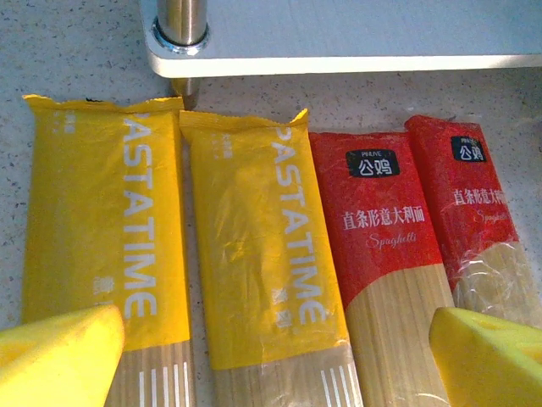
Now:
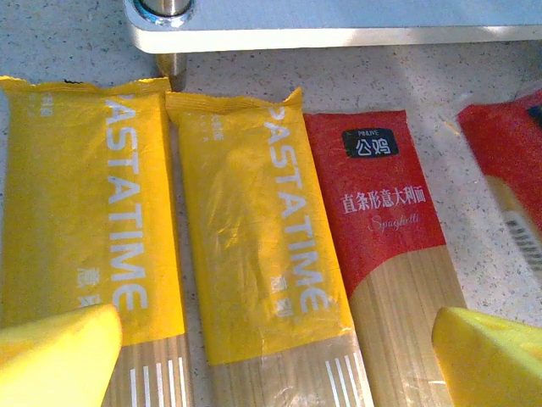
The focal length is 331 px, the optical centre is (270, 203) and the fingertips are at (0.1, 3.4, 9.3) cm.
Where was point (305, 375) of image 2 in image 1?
[301, 383]
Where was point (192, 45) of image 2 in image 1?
[206, 71]
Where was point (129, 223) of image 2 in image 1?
[142, 235]
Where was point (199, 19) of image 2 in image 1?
[213, 48]
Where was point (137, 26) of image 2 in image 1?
[156, 54]
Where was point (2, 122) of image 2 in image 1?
[28, 135]
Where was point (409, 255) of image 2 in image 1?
[405, 272]
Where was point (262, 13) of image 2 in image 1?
[272, 42]
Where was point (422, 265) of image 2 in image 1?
[417, 282]
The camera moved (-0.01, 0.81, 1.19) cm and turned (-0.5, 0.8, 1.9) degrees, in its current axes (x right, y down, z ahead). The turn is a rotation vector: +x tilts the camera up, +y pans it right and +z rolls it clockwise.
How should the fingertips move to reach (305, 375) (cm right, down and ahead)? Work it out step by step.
In image 1: (301, 383)
Lens distortion: small
Corrected for the turn = (301, 383) rotated by (0.5, -0.8, -1.9) degrees = (302, 378)
Shift in x = 302 - 305 = -3 px, too small to triangulate
Depth by eye: about 16.8 cm
Right of the camera: about 1.7 cm
Down from the camera: about 8.9 cm
Offset = (right, down, depth) - fingertips = (1.7, 8.9, 16.8) - (0.1, 3.4, 9.3) = (1.6, 5.5, 7.5) cm
Would the fingertips close on that exact spot? no
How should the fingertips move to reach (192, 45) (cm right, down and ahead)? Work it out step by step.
In image 1: (206, 71)
Lens distortion: small
Corrected for the turn = (206, 71) rotated by (0.5, -0.8, -1.9) degrees = (197, 70)
Shift in y = 70 - 45 = 25 px
Pixels from centre = 70 - 203 = -133 px
Depth = (focal length * move down - pixels from centre * move ahead) / shift = (331 * 0.81 - (-133) * 1.19) / 25 = (268.11 - (-158.27)) / 25 = 426.38 / 25 = 17.1 cm
Right of the camera = (x - centre x) * depth / focal length = (192 - 270) * 17.1 / 331 = -4.0 cm
Down from the camera = (y - centre y) * depth / focal length = (45 - 203) * 17.1 / 331 = -8.2 cm
Offset = (right, down, depth) - fingertips = (-4.0, -8.2, 17.1) - (0.1, 3.4, 9.3) = (-4.1, -11.6, 7.8) cm
Would the fingertips close on that exact spot? no
